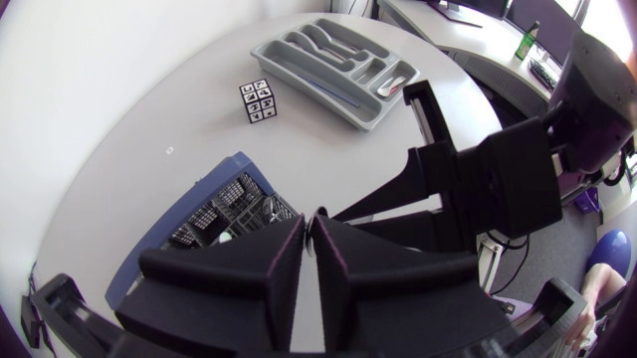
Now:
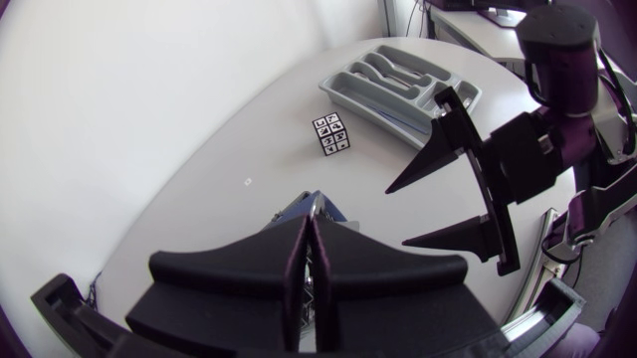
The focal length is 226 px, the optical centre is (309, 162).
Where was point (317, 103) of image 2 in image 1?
[246, 70]
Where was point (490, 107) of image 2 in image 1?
hidden
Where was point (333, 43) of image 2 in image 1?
[272, 13]
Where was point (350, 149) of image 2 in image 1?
[277, 117]
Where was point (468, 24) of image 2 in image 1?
[416, 12]
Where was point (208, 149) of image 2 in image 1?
[132, 117]
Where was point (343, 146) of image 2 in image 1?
[270, 114]
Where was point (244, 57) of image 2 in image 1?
[178, 19]
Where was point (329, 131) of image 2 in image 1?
[256, 97]
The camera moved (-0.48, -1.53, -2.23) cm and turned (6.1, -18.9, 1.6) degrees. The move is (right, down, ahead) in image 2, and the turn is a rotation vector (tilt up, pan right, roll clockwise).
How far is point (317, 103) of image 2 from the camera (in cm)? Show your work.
Same point in image 1: (246, 70)
Lens distortion: too large to triangulate
Depth by eye ≈ 62.5 cm
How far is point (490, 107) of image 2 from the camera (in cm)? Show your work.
Same point in image 1: hidden, so can't triangulate
Depth by eye ≈ 44.2 cm
